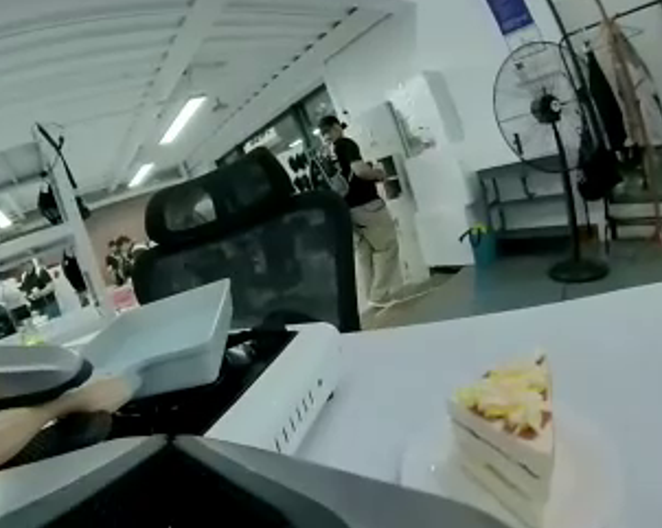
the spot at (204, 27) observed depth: 2.025 m
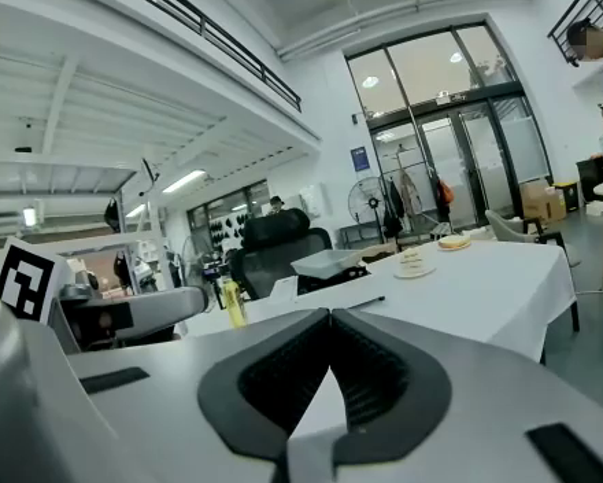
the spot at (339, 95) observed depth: 3.389 m
